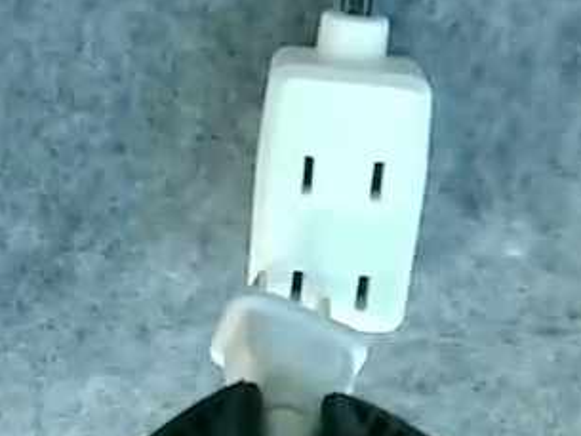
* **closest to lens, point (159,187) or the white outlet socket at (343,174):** white outlet socket at (343,174)
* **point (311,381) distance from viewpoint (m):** 0.134
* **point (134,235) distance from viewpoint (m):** 0.187
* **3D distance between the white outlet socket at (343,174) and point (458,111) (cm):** 4.6
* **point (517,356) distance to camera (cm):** 22.0
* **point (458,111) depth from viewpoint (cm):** 18.8
